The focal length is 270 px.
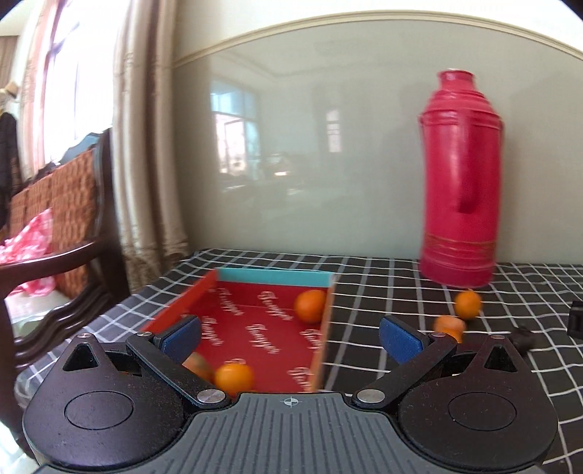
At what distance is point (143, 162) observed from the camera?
1.790 feet

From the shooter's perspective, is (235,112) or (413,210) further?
(235,112)

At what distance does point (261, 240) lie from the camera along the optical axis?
2.110 ft

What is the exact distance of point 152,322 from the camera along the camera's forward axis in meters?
0.24

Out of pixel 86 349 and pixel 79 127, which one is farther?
pixel 79 127

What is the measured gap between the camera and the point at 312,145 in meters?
0.54

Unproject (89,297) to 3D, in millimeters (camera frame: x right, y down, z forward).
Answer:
(-569, 130, 603)

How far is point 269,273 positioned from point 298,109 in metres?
0.38

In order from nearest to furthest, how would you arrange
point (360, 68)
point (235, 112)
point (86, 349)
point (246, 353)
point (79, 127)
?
point (86, 349), point (246, 353), point (360, 68), point (235, 112), point (79, 127)

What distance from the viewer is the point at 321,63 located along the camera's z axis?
18.88 inches

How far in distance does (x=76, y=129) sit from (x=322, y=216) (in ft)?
4.36

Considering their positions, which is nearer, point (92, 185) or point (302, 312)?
point (302, 312)

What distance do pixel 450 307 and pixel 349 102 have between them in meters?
0.43

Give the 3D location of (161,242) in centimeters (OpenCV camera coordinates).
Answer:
(-32.3, -2.2, 62.4)

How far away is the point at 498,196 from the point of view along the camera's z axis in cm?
33.5

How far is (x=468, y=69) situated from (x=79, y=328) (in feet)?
3.57

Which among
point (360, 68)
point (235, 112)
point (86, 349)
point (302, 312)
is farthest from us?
point (235, 112)

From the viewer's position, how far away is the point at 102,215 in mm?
629

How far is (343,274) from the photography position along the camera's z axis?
471 mm

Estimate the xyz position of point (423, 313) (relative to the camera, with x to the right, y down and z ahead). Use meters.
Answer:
(0.177, 0.083, 0.327)

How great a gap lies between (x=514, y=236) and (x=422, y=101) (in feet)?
1.12

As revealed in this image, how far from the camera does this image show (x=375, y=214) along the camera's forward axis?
21.19 inches
